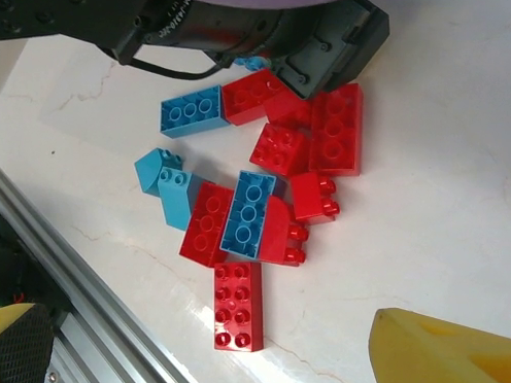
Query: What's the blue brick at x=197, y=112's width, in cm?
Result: Maybe 3.6cm.
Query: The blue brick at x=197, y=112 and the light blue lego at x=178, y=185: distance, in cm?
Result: approx 7.1cm
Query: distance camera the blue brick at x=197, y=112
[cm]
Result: The camera is 35.5cm from the blue brick at x=197, y=112.
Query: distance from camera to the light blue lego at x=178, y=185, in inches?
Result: Roughly 12.9in from the viewpoint.
